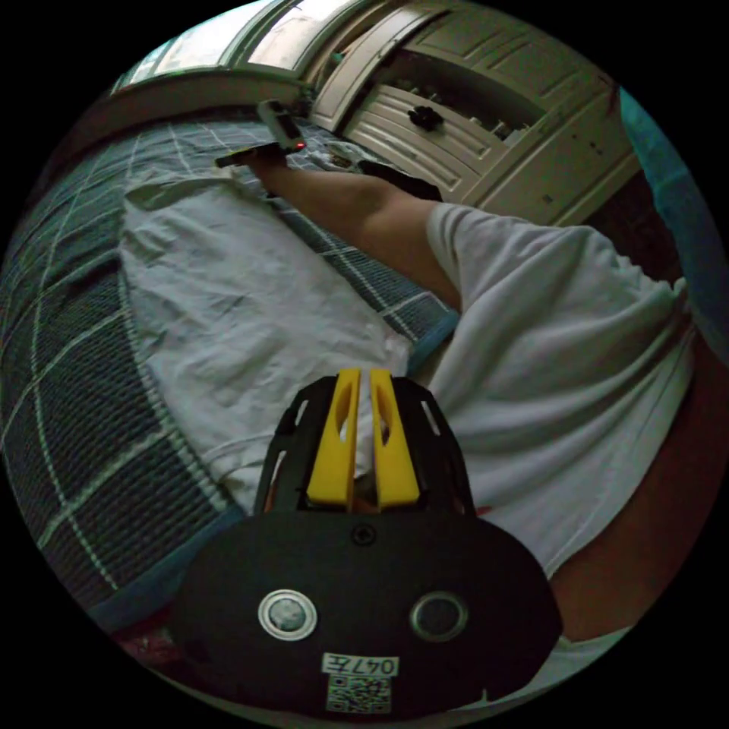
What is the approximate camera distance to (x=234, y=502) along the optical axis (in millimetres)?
159

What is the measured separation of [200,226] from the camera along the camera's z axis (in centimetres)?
23.7

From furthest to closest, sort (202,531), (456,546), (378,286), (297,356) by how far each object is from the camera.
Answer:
1. (378,286)
2. (297,356)
3. (202,531)
4. (456,546)

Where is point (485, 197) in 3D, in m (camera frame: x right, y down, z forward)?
(0.606, -0.886, 0.779)

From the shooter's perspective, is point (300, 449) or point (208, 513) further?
point (208, 513)

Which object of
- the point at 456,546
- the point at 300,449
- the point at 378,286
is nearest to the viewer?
the point at 456,546

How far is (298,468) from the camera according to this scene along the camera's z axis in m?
0.068

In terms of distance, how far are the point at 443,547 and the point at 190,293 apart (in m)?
0.328

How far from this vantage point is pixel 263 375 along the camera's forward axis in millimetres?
218

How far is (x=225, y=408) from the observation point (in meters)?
0.185

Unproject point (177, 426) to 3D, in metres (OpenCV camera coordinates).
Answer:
(-0.192, 0.056, 0.162)

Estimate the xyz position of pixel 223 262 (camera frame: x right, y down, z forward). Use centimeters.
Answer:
(-20.5, -15.5, 24.2)

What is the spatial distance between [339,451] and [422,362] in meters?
0.326

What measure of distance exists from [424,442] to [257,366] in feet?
0.661

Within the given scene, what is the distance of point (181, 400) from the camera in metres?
0.161

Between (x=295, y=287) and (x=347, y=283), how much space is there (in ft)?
0.269

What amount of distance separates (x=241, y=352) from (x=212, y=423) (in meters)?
0.082

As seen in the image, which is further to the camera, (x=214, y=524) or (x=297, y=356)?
(x=297, y=356)

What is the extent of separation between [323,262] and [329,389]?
0.922 feet

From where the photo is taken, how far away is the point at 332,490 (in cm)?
6.2

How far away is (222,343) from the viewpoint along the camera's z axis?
20.8 cm

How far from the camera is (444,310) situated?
0.508 meters
